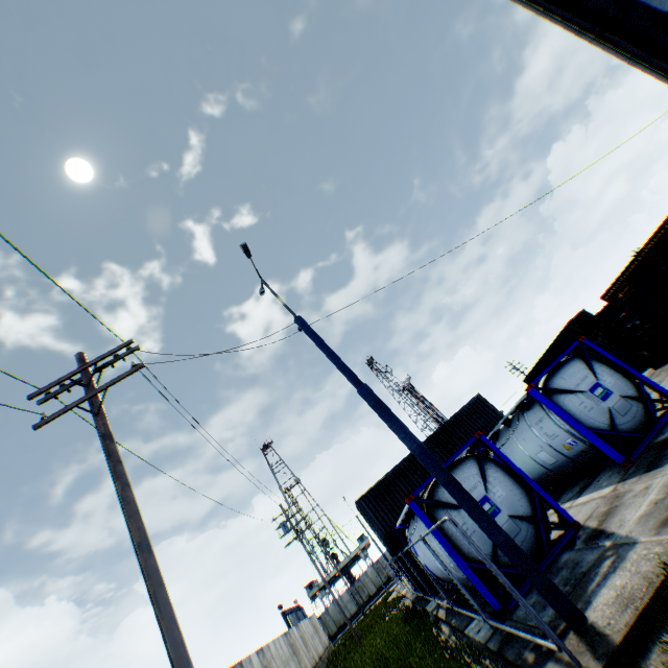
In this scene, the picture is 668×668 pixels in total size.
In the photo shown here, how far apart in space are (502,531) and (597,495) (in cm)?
538

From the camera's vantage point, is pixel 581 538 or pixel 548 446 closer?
pixel 581 538

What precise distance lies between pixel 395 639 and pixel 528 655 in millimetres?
10116

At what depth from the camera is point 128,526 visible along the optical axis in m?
5.71

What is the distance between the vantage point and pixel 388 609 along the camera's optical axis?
2391cm

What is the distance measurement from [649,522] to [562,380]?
17.7 ft

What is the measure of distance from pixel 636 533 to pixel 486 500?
10.7ft

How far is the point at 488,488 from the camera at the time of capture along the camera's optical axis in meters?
8.85

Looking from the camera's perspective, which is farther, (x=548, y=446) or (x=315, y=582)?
(x=315, y=582)

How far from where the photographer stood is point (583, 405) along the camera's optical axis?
993cm

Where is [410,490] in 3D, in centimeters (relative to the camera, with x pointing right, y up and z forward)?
(507, -1032, 2209)

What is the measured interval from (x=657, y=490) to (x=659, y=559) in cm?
296

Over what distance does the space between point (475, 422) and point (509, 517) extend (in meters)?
17.0

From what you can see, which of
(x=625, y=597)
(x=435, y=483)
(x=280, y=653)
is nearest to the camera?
(x=625, y=597)

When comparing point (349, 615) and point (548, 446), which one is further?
point (349, 615)

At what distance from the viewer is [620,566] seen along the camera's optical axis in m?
5.38

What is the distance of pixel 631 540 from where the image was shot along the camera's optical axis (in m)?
5.74

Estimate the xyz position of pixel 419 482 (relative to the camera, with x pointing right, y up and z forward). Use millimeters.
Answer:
(5687, -9943, 22328)

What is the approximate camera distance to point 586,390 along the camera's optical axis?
10.1 metres

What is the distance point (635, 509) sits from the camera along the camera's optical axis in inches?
258

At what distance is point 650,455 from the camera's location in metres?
8.21

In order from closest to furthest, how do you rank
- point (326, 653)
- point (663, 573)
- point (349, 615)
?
point (663, 573) → point (326, 653) → point (349, 615)

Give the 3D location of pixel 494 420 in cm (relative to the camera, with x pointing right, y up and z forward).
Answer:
(1164, -626, 2427)
